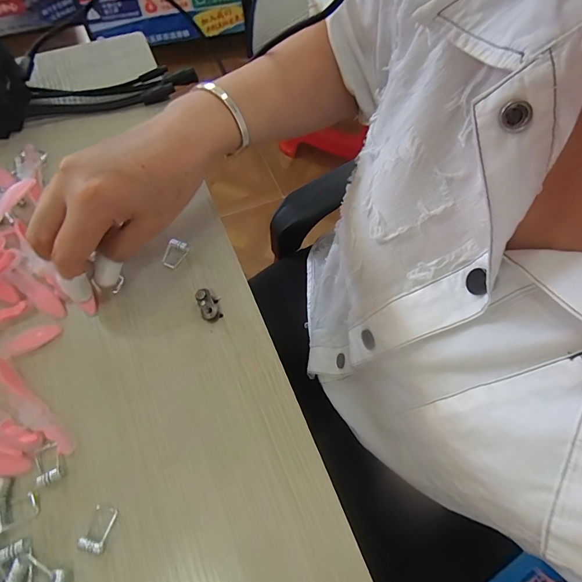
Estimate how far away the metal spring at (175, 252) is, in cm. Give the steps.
Opposite edges: (180, 240), (169, 269)
Physical size ~ 2.4 cm
Apparent size = sqrt((180 - 169)**2 + (269 - 240)**2) = 31 px
Focal length ~ 360 px
Depth = focal length * physical size / apparent size = 360 * 2.4 / 31 = 27.9 cm
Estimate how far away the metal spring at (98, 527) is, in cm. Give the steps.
Opposite edges: (108, 505), (88, 553)
Physical size ~ 3.0 cm
Apparent size = sqrt((108 - 88)**2 + (553 - 505)**2) = 52 px
Depth = focal length * physical size / apparent size = 360 * 3.0 / 52 = 20.8 cm
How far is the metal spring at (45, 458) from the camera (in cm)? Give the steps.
Opposite edges: (48, 443), (48, 486)
Physical size ~ 2.6 cm
Apparent size = 486 - 443 = 43 px
Depth = focal length * physical size / apparent size = 360 * 2.6 / 43 = 21.8 cm
